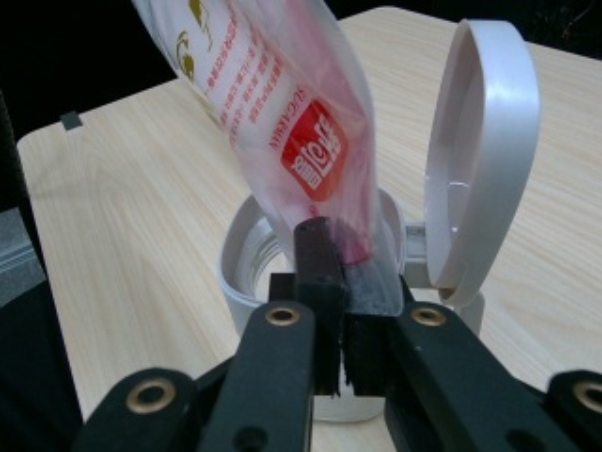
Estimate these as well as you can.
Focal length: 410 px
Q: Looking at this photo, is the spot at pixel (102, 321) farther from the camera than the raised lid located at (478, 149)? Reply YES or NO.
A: YES
